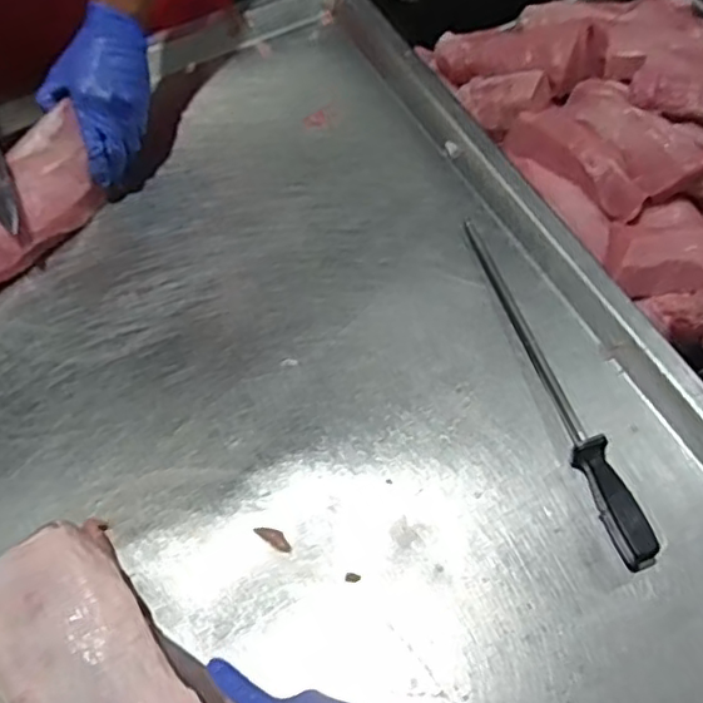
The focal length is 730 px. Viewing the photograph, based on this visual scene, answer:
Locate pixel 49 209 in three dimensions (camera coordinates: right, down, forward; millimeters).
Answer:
(-319, -144, 846)

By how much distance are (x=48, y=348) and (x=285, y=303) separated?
24.5cm

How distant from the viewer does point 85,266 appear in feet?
2.792

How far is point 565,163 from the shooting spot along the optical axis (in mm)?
963

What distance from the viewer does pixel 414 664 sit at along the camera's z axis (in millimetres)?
596

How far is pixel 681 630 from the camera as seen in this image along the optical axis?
598mm

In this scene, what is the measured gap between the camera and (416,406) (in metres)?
0.727

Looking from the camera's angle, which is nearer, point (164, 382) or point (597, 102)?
point (164, 382)

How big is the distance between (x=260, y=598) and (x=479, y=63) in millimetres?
856

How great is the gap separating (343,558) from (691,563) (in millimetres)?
322

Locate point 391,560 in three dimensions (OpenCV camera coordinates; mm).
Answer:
(38, 194, 649)

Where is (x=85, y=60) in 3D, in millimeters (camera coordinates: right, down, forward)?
(-270, -292, 836)

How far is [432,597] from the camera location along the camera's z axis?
2.058 feet

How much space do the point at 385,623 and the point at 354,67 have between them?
0.692 meters

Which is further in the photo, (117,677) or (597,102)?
(597,102)

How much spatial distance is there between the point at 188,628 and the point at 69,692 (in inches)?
4.23

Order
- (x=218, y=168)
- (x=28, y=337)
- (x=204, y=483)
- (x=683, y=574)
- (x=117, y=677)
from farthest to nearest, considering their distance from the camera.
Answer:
1. (x=218, y=168)
2. (x=28, y=337)
3. (x=204, y=483)
4. (x=683, y=574)
5. (x=117, y=677)

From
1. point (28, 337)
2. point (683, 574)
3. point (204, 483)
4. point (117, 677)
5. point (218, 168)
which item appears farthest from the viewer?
point (218, 168)

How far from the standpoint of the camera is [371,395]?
2.406 feet

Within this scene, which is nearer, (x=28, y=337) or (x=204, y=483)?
(x=204, y=483)

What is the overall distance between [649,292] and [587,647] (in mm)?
492

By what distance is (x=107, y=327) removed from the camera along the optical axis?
0.804m

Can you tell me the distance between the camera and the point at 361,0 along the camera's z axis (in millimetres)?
1004
